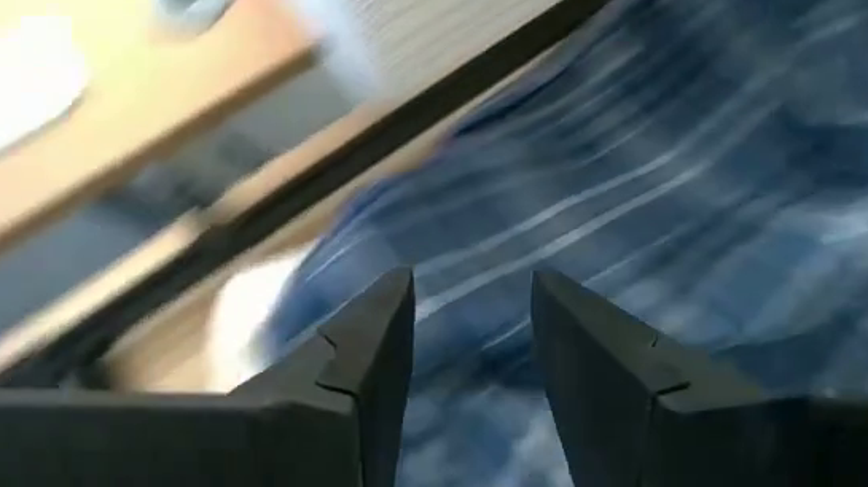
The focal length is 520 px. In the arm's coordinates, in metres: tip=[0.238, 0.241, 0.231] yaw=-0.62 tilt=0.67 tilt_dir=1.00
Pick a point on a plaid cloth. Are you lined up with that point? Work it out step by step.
Plaid cloth: at (699, 167)
Spot straight below the gripper: (468, 339)
Error right in the picture ≈ 0.147 m
Error up in the picture ≈ 0.106 m
Picture right, in the arm's axes = (cos(yaw), sin(yaw)) = (cos(-0.62), sin(-0.62)) = (0.814, -0.581)
Picture up, in the arm's axes = (-sin(yaw), cos(yaw)) = (0.581, 0.814)
Move = error right · picture right + error up · picture up = 0.147 · (0.814, -0.581) + 0.106 · (0.581, 0.814) = (0.181, 0.001) m
New position = tip + move = (0.238, 0.241) + (0.181, 0.001) = (0.419, 0.242) m
Distance to move = √(0.181² + 0.001²) = 0.181 m
Lined up (within 0.02 m)? 0.181 ≥ 0.02, so no
